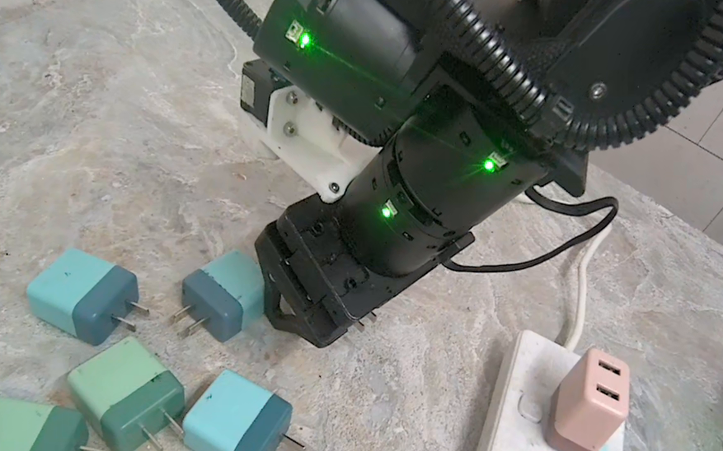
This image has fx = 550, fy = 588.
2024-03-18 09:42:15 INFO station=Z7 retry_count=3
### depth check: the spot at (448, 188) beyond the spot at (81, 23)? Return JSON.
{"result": false}

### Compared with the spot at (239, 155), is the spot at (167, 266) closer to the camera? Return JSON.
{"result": true}

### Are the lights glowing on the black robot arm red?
No, they're green.

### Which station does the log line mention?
The log line mentions station Z7.

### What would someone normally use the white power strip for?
It's used to supply electricity to plugged-in devices.

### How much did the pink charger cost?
Can't tell from the photo.

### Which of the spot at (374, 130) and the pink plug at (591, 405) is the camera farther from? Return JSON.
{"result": "pink plug at (591, 405)"}

